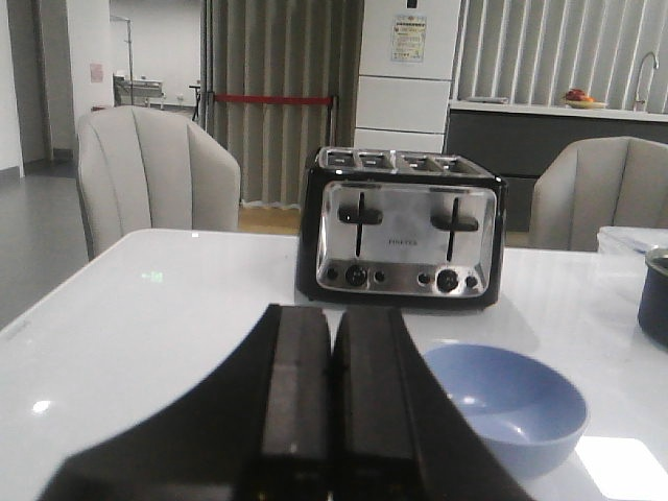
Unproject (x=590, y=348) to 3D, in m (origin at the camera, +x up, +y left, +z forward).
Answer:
(-0.139, -0.293, 0.592)

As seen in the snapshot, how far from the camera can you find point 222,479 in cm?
6.2

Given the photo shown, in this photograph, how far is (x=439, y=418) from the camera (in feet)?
0.264

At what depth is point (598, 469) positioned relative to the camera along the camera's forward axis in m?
0.402

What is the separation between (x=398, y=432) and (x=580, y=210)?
1.774 metres

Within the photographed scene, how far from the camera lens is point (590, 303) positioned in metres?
0.721

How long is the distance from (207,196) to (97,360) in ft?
3.723

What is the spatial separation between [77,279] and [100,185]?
2.560 feet

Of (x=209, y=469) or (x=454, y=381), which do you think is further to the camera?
(x=454, y=381)

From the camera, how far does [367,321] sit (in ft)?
0.359

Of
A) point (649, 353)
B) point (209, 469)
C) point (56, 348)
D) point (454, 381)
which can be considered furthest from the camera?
point (649, 353)

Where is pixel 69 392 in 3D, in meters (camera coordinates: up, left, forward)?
(-0.145, 0.232, 0.452)

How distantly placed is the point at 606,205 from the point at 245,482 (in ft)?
5.967

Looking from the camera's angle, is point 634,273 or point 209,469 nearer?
point 209,469

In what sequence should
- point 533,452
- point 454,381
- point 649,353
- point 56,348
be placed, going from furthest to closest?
point 649,353 → point 56,348 → point 454,381 → point 533,452

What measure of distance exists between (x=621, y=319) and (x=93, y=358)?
63.3 centimetres

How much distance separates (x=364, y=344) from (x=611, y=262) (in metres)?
0.826

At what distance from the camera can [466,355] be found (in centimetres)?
46.4

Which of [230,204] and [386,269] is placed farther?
[230,204]

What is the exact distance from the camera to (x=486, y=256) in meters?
0.636

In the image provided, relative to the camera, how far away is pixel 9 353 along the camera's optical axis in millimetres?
507

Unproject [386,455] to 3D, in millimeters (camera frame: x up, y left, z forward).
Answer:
(-32, -7, 72)

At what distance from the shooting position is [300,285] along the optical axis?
65.5 centimetres
